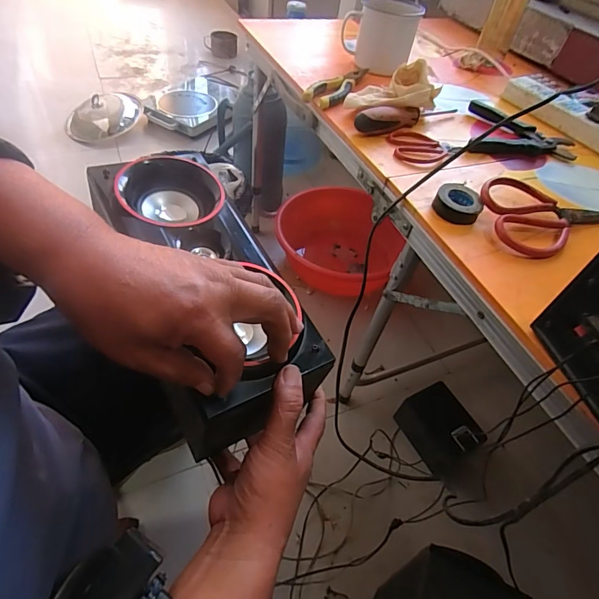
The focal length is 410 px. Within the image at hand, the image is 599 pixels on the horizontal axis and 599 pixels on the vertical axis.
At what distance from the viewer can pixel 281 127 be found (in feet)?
3.747

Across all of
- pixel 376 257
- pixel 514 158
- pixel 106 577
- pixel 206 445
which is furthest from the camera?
pixel 376 257

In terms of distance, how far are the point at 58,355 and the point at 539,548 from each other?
2.740 feet

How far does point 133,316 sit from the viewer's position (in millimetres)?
231

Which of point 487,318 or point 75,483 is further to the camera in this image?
point 487,318

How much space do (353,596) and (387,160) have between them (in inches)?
26.81

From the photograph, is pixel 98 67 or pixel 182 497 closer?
pixel 182 497

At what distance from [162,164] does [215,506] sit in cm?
32.2

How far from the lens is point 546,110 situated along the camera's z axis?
2.081ft

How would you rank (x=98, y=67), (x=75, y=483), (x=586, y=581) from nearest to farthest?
(x=75, y=483) < (x=586, y=581) < (x=98, y=67)

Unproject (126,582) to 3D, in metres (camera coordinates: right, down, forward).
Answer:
(-0.100, 0.163, 0.235)

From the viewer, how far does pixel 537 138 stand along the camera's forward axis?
0.585m

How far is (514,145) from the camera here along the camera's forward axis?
22.58 inches

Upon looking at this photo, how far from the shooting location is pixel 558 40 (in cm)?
75.1

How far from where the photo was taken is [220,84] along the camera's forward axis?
68.92 inches

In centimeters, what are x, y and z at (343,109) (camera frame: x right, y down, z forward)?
(6.6, -28.1, 60.1)

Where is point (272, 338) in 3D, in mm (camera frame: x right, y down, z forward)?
(-19, 28, 292)

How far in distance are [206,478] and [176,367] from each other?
577mm

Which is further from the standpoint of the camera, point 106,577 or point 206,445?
point 206,445

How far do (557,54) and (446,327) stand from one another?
23.33 inches

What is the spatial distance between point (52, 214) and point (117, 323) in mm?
73

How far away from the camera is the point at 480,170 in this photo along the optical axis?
53.8 cm

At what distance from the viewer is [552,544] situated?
0.732 metres
